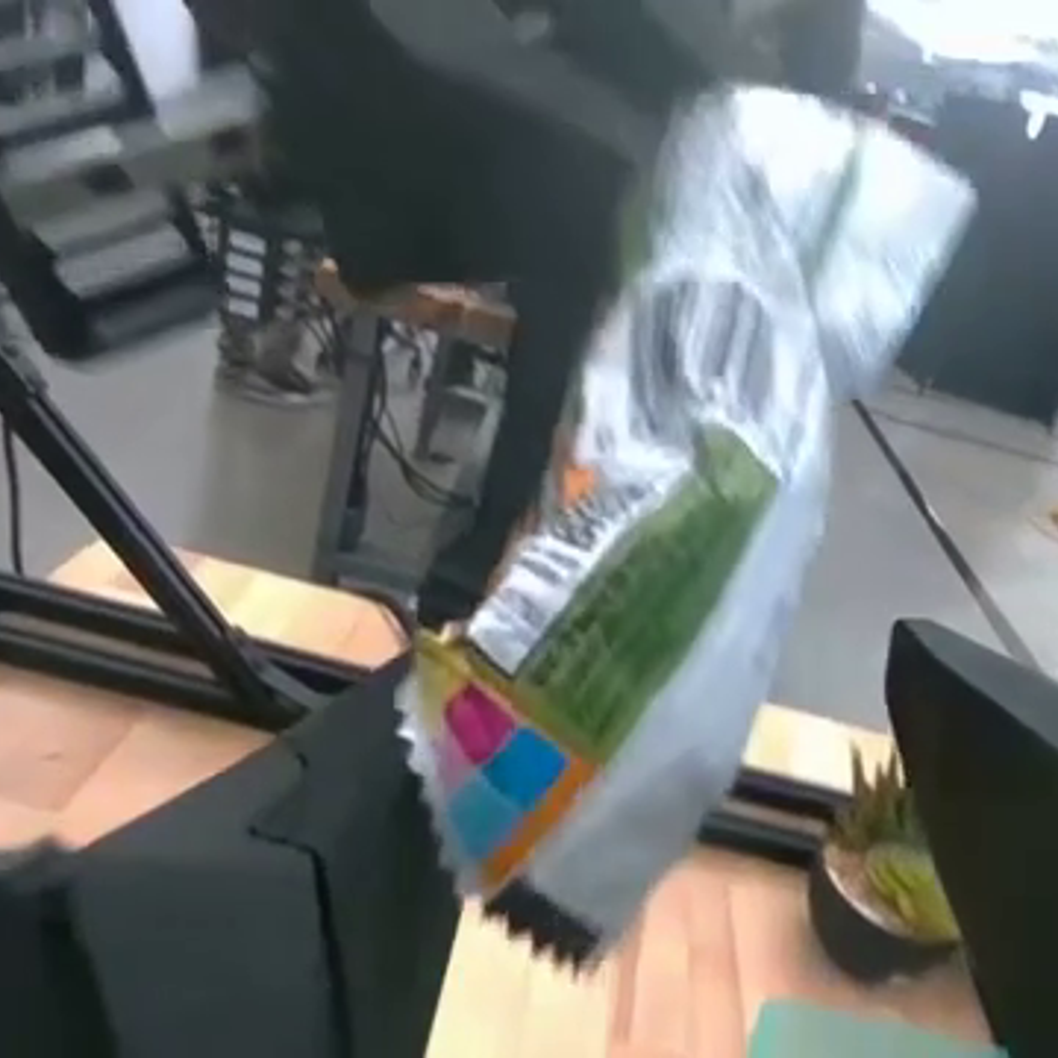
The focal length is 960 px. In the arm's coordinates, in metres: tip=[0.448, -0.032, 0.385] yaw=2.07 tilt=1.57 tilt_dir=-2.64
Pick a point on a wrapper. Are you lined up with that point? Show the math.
Wrapper: at (583, 700)
Spot straight below the gripper: (695, 684)
Offset right in the picture ~ -0.015 m
Offset up in the picture ~ -0.025 m
Picture right, in the arm's axes = (cos(yaw), sin(yaw)) = (cos(2.07), sin(2.07)) = (-0.479, 0.878)
Picture up, in the arm's axes = (-sin(yaw), cos(yaw)) = (-0.878, -0.479)
Move = offset right * picture right + offset up * picture up = -0.015 * (-0.479, 0.878) + (-0.025) * (-0.878, -0.479) = (0.029, -0.001) m
New position = tip + move = (0.448, -0.032) + (0.029, -0.001) = (0.477, -0.033) m
Distance to move = sqrt(0.029**2 + (-0.001)**2) = 0.029 m
Lined up (within 0.02 m)? 0.029 >= 0.02, so no
